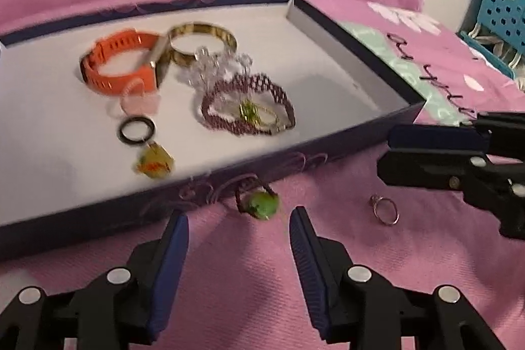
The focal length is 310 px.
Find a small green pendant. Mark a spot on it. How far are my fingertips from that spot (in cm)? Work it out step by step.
Where the fingertips would meet: pixel (237, 219), depth ≈ 13.1 cm
Small green pendant: pixel (261, 205), depth ≈ 15.1 cm
Forward = object depth − fingertip depth = 15.1 − 13.1 = 2.0 cm
Right of the fingertips ≈ 1.2 cm
Down from the fingertips ≈ -0.2 cm
Distance = √(forward² + right² + down²) = √(2.0² + 1.2² + (-0.2)²) = 2.3 cm
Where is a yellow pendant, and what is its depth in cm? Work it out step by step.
Location: (155, 161)
Edge pixels: (149, 176), (163, 148)
Size in pixels = √((163 − 149)² + (176 − 148)²) = 31 px
Actual size ≈ 1.6 cm
Depth = focal length × actual size / size in pixels = 310 × 1.6 / 31 = 16.0 cm
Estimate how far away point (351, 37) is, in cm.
25.2
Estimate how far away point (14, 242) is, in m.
0.10
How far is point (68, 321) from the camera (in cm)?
6.1
